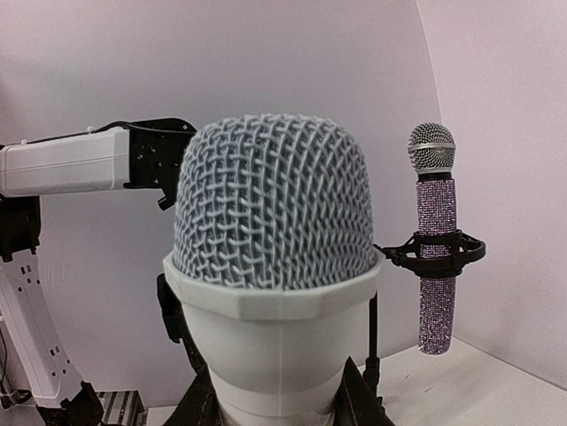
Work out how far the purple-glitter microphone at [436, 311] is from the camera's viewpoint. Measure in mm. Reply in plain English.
The camera sees the purple-glitter microphone at [436, 311] at a depth of 271 millimeters.

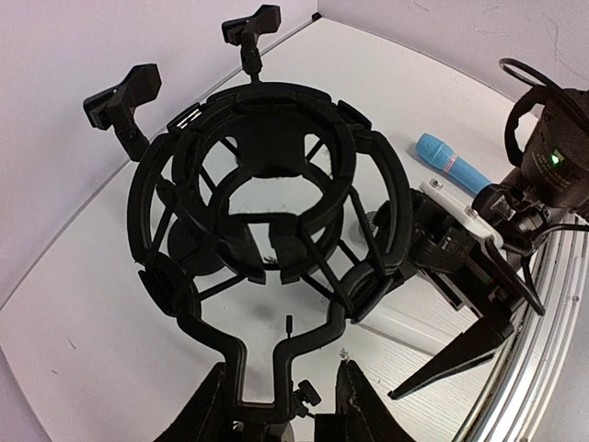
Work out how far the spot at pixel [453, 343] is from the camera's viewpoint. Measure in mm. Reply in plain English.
The camera sees the spot at pixel [453, 343] at a depth of 158 millimeters.

